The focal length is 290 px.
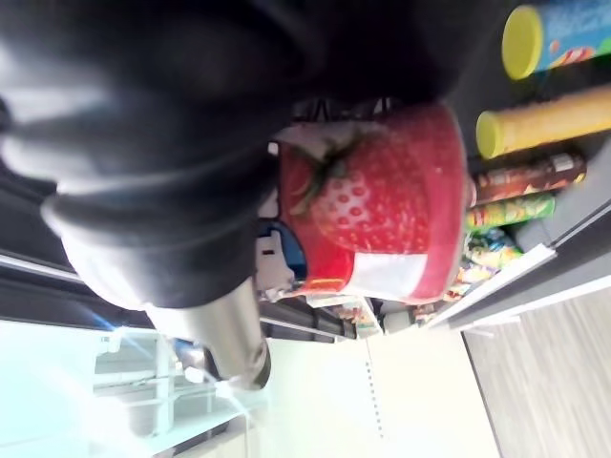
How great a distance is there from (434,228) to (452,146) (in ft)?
0.09

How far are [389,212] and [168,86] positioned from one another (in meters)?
0.07

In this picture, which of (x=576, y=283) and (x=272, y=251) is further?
(x=576, y=283)

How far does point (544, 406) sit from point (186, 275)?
1.62 m

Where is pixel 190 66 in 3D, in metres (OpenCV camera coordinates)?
(-0.019, -0.030, 0.050)

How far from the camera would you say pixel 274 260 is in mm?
94

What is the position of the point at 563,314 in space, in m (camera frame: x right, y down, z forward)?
(0.945, 0.262, 1.019)

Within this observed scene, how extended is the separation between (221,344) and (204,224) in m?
0.05

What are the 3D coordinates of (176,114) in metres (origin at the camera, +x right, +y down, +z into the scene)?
(-0.023, -0.024, 0.054)

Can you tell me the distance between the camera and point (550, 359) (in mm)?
1101

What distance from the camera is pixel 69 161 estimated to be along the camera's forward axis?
0.06 meters

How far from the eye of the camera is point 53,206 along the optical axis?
6.3cm

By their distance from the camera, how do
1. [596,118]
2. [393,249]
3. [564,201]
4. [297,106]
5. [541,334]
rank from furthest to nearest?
[541,334] > [564,201] > [596,118] > [393,249] > [297,106]

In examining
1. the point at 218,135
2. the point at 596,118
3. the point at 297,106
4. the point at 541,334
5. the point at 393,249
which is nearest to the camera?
the point at 218,135

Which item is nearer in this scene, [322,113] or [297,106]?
[297,106]

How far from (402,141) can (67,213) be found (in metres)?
0.09

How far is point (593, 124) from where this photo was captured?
14.42 inches

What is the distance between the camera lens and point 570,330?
99.6 cm

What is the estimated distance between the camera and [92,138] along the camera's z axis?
0.180 feet

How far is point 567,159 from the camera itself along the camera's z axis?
20.13 inches

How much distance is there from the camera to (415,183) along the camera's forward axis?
85 mm

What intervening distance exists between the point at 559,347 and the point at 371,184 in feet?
4.60

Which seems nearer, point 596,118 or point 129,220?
point 129,220
